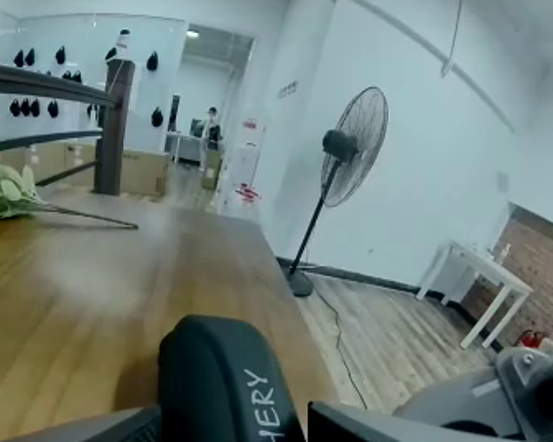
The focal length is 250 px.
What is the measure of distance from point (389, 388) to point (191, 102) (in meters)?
4.580

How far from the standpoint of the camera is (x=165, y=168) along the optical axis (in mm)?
2837

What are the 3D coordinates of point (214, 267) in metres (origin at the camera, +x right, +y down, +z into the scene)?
(-0.074, 0.054, 0.291)

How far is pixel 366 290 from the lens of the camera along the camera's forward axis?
7.253ft

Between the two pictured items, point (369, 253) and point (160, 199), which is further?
point (160, 199)

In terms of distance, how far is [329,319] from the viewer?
1556mm

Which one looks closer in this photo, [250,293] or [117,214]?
[250,293]

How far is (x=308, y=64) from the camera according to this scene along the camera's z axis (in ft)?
5.844

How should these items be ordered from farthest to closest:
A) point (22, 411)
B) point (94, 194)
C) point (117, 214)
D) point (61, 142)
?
point (61, 142)
point (94, 194)
point (117, 214)
point (22, 411)

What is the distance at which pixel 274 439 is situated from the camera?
0.081 meters

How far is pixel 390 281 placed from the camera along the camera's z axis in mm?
2400

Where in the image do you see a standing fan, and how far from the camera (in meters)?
(357, 147), 1.597 meters

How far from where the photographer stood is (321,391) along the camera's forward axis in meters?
0.163

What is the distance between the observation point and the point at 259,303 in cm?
25.0

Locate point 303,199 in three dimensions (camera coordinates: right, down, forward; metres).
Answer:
(0.199, -0.159, 1.890)

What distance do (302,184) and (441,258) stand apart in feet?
5.644

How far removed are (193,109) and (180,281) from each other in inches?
177.44

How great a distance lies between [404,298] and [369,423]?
2.683m
